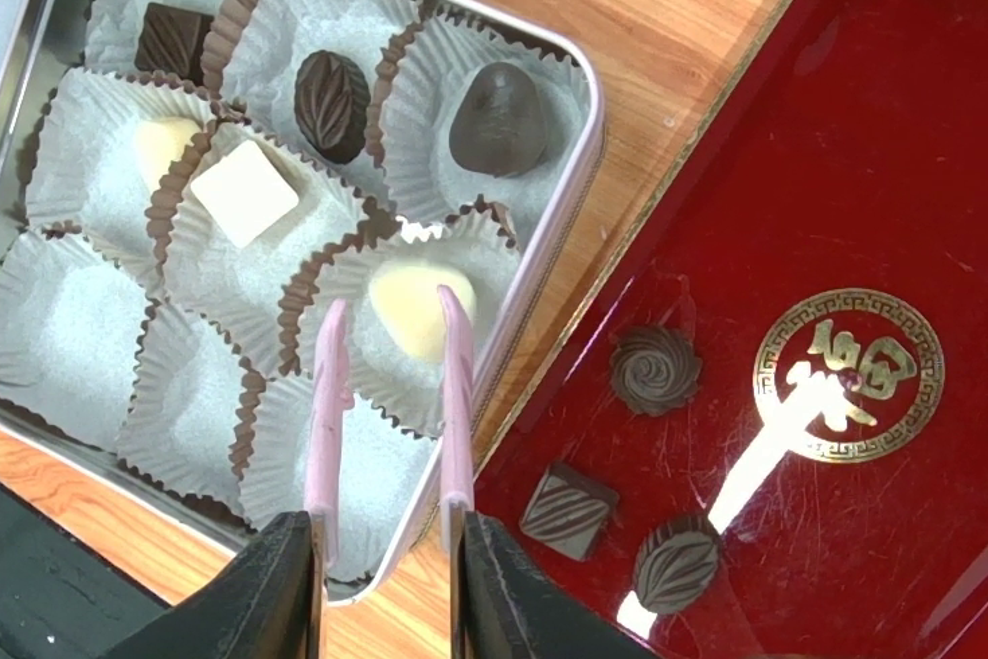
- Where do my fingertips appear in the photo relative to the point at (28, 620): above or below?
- above
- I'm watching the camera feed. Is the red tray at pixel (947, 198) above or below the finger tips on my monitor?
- above
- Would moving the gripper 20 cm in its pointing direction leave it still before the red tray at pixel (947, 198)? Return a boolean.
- false
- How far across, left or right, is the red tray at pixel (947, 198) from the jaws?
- 171 mm to the right
